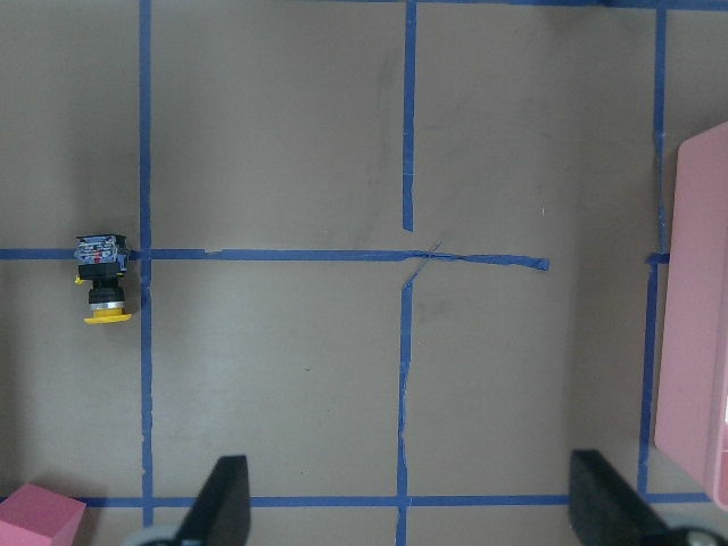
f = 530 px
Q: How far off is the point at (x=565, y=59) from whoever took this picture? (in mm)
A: 484
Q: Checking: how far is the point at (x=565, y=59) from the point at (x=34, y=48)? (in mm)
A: 479
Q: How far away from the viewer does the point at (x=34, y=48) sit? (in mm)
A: 467
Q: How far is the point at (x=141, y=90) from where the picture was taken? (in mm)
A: 473
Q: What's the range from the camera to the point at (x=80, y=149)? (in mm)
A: 474
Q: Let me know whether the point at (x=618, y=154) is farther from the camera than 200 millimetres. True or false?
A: True.
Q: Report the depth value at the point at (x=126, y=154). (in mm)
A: 476
